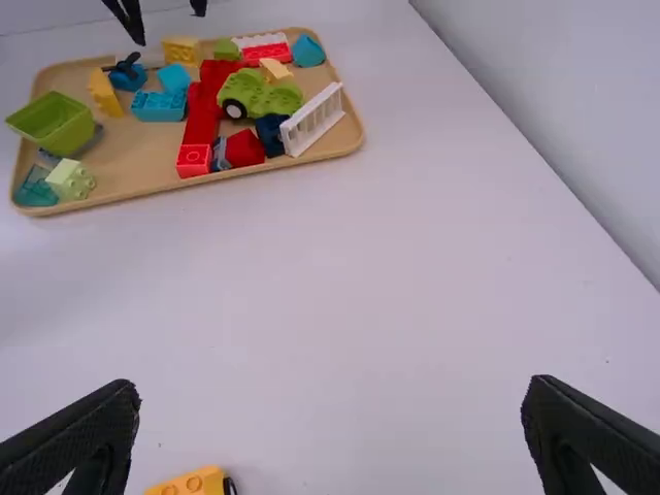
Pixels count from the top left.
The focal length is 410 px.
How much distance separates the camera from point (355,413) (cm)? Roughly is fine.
30 centimetres
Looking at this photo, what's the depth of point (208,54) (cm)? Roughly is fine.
56 centimetres
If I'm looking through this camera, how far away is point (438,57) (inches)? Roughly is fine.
22 inches
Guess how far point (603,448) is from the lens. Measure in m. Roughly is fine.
0.07 metres
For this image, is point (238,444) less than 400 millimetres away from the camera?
Yes
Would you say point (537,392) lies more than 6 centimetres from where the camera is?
Yes
